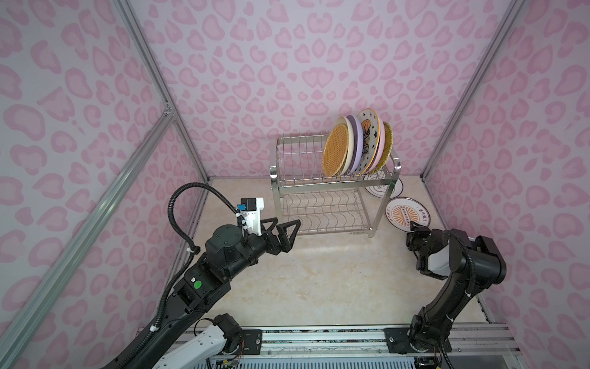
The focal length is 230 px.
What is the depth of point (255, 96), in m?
0.938
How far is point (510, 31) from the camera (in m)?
0.740
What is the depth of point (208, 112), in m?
0.980
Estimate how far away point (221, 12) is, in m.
0.734
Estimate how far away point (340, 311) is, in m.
0.809
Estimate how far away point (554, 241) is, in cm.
64.4
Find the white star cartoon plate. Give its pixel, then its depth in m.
(369, 119), 0.742 m
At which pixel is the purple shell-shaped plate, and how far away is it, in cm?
(358, 136), 67.6 cm
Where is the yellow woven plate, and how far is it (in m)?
(389, 146), 0.700 m
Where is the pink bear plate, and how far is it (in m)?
(381, 148), 0.680 m
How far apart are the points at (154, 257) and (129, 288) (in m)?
0.143
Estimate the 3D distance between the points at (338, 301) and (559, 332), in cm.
60.8
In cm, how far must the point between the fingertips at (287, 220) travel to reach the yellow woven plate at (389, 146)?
38.1
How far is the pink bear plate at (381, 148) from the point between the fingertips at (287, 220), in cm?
34.7
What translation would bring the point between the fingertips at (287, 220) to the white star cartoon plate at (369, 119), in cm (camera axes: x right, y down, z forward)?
25.6, -31.5, 11.4
